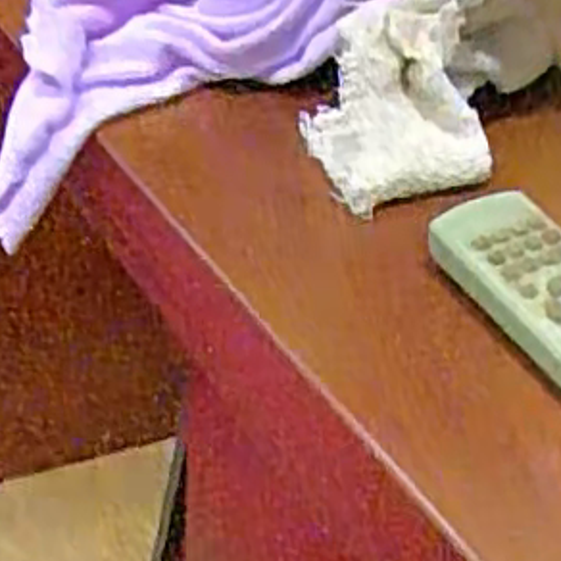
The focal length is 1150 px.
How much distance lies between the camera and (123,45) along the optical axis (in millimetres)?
455

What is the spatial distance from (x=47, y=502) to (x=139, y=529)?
112 millimetres

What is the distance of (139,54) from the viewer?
455 mm

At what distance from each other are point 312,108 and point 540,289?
13.4 cm

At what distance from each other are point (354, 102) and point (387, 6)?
0.152ft

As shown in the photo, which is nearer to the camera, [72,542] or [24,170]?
[24,170]

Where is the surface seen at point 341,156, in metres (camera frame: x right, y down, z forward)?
(0.021, -0.043, 0.406)

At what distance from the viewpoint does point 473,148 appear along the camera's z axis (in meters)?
0.421

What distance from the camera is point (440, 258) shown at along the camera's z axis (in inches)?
14.65

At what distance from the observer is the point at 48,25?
1.537 feet

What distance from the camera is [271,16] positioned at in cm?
45.4

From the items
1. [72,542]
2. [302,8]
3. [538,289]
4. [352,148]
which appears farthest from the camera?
[72,542]

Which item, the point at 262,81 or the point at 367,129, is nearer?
the point at 367,129

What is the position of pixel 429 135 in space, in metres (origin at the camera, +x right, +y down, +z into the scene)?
(0.055, -0.053, 0.421)

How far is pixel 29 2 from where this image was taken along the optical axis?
47.9 centimetres

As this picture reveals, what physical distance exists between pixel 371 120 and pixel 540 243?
80 mm

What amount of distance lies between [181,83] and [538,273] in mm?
172

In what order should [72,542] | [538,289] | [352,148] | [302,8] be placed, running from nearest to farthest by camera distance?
1. [538,289]
2. [352,148]
3. [302,8]
4. [72,542]

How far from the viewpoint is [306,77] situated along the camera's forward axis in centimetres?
45.7

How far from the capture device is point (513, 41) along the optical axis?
1.459 feet

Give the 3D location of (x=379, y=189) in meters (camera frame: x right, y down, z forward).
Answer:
(0.035, -0.032, 0.408)

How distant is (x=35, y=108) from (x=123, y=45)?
4.3cm

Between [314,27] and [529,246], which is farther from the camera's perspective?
[314,27]
